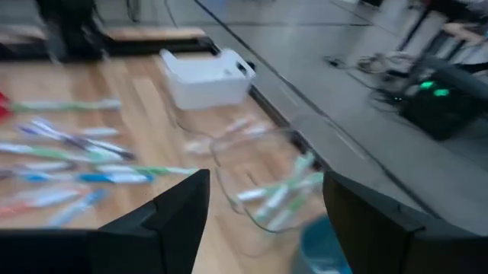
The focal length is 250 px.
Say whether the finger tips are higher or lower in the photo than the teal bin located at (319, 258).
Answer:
higher
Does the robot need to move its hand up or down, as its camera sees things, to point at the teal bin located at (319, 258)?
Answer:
down
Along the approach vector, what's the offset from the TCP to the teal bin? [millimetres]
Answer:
200
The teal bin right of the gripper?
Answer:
yes
